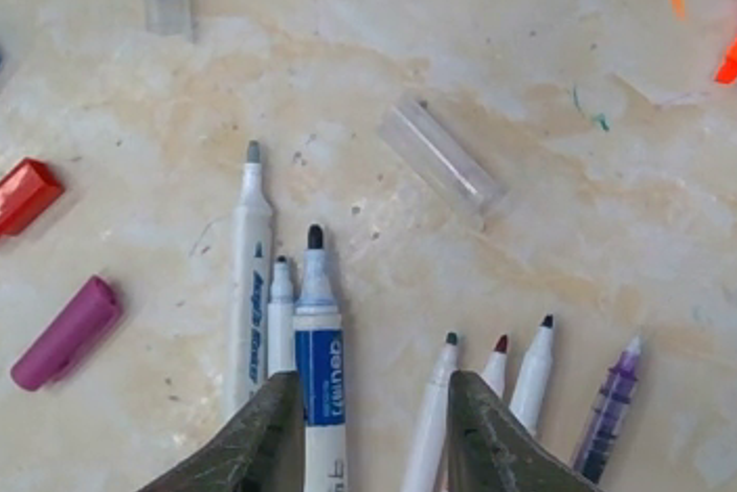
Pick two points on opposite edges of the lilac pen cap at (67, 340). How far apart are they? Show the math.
Physical size ≈ 4.2 cm
Edges: (28, 387), (112, 289)
Size in pixels = √((112 − 28)² + (387 − 289)²) = 129 px
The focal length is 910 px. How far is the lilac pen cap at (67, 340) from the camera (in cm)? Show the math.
Depth = focal length × physical size ÷ size in pixels = 910 × 4.2 ÷ 129 = 29.6 cm
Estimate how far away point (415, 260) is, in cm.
27.4
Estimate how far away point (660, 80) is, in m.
0.26
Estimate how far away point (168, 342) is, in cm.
28.6
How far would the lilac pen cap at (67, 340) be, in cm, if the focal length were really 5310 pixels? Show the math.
Depth = focal length × physical size ÷ size in pixels = 5310 × 4.2 ÷ 129 = 172.9 cm
